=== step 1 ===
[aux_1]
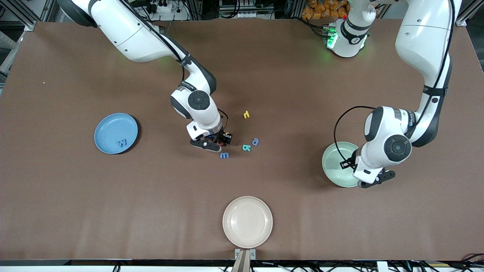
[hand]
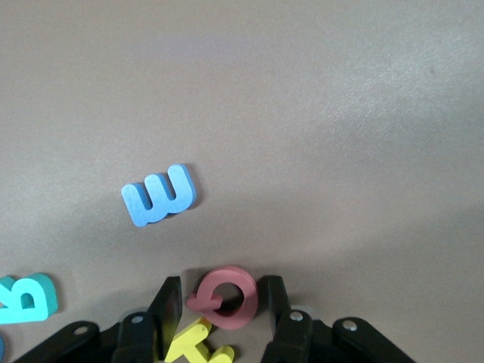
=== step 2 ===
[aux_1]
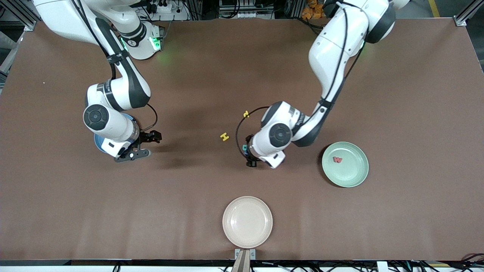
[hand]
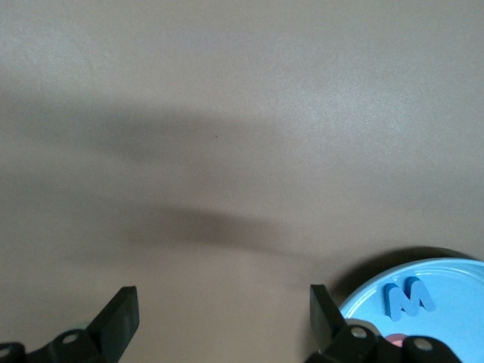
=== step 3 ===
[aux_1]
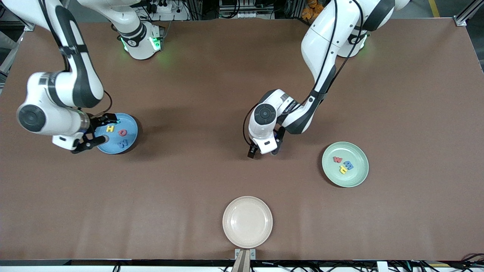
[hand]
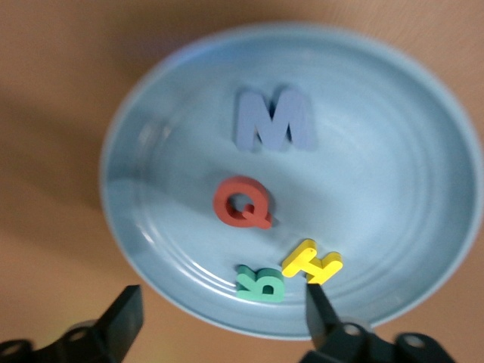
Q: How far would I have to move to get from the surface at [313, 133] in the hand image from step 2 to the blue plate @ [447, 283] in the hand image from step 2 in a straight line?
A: 6.7 in.
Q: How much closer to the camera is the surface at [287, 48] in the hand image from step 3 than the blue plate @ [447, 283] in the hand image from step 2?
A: 4.8 in.
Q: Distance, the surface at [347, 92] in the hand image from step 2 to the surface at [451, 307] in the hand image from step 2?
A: 8.1 in.
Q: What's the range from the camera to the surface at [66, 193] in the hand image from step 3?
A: 7.8 in.
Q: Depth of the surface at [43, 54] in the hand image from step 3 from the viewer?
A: 6.0 in.
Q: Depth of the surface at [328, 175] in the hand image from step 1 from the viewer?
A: 5.9 in.
